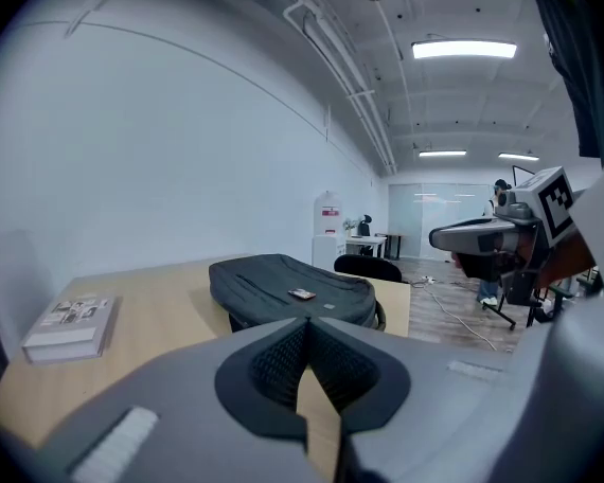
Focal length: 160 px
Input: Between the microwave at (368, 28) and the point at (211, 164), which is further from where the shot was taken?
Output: can't see any microwave
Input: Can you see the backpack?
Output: yes
